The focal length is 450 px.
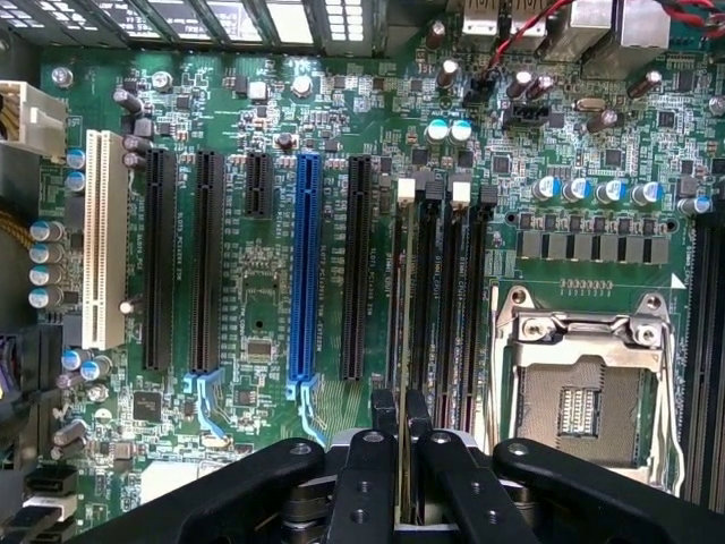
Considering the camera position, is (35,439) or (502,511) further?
(35,439)

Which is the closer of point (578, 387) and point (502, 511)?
point (502, 511)

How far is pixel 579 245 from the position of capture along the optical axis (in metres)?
0.178

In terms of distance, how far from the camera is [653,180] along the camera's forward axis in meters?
0.182

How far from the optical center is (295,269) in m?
0.179

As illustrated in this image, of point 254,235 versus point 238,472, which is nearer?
point 238,472

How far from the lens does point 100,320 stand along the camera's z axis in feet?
0.568

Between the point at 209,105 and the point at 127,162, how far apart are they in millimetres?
40

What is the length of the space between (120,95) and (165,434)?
140 mm

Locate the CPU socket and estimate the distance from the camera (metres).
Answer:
(578,396), 0.183 metres

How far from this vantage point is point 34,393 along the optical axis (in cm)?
17.1

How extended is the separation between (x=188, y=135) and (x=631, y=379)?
0.209 metres

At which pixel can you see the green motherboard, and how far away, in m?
(262, 374), 0.188 m

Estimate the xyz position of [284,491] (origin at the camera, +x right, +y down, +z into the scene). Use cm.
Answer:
(-1.6, 4.6, 9.5)

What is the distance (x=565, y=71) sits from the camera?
181 mm

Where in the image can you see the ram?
(406,341)

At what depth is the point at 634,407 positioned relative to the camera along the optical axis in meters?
0.183

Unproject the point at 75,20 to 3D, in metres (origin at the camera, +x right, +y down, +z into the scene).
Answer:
(-0.107, -0.095, 0.164)

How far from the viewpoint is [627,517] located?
7.9 centimetres

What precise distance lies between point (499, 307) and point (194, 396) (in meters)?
0.133

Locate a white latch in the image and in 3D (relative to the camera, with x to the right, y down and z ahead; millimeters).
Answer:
[406, 190], at (17, -32, 166)
